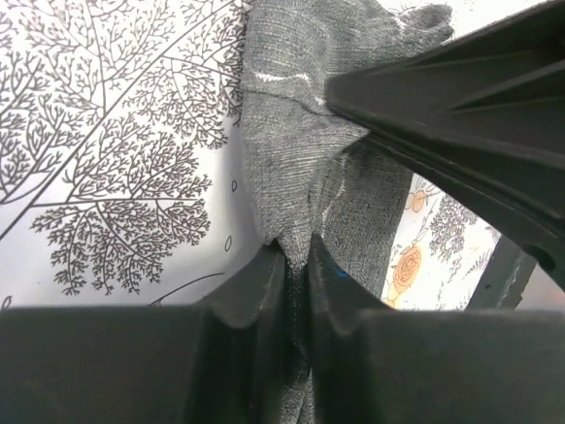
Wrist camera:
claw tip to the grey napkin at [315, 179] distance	3 centimeters
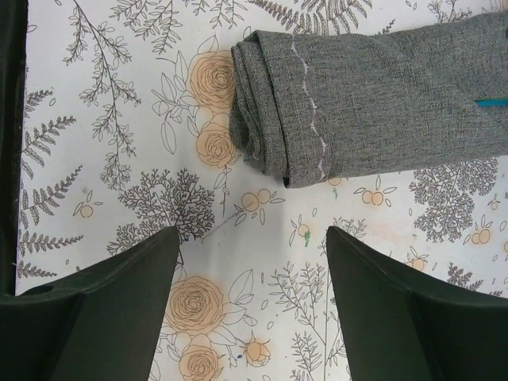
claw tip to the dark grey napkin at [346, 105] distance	10 centimeters
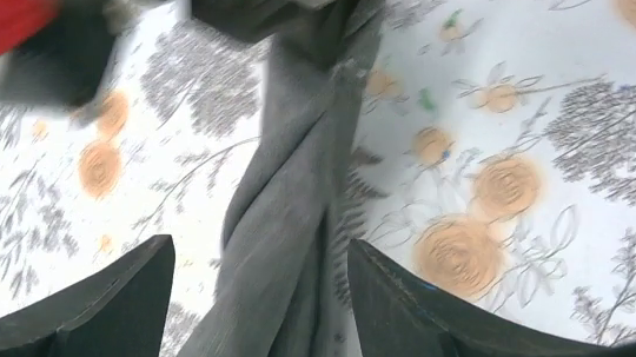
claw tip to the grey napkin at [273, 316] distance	6 centimeters
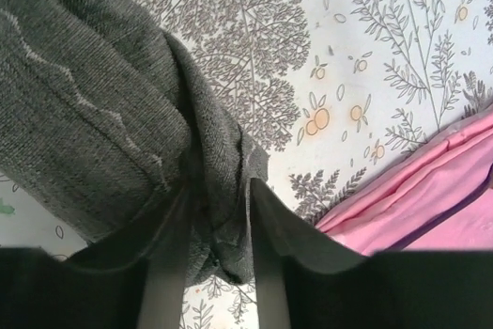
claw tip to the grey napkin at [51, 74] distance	7 centimeters
